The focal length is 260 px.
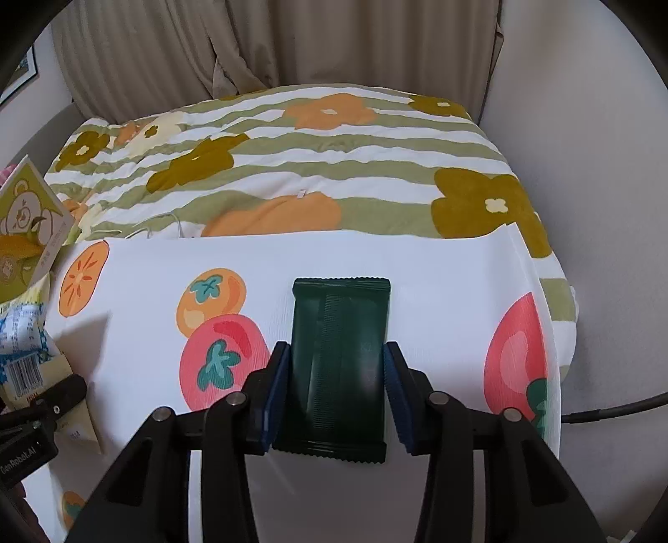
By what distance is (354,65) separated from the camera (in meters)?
0.641

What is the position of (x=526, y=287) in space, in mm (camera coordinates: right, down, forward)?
(91, 1, 96)

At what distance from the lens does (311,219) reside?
35.5cm

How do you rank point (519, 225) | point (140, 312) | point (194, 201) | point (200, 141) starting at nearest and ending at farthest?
point (140, 312) < point (519, 225) < point (194, 201) < point (200, 141)

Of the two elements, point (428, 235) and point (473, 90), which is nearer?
point (428, 235)

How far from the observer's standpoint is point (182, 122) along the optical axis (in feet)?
1.896

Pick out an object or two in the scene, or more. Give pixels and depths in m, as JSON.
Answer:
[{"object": "floral quilt", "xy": [313, 166], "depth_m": 0.418}, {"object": "fruit-print sheet", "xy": [439, 284], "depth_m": 0.116}, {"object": "dark green wrapper", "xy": [340, 334], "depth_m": 0.105}]

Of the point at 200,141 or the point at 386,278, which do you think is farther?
the point at 200,141

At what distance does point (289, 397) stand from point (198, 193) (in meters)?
0.423

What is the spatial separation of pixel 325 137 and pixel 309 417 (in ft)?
1.723

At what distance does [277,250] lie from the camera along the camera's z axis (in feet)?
0.428

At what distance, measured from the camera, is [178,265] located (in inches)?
5.06

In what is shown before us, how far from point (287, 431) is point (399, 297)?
7.5cm

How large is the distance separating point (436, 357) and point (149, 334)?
0.142 m

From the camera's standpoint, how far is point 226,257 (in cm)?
13.0

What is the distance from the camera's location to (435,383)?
95 millimetres

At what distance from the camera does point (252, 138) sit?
0.483m

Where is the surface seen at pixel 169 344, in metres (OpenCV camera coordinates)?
(-0.082, 0.030, 0.106)
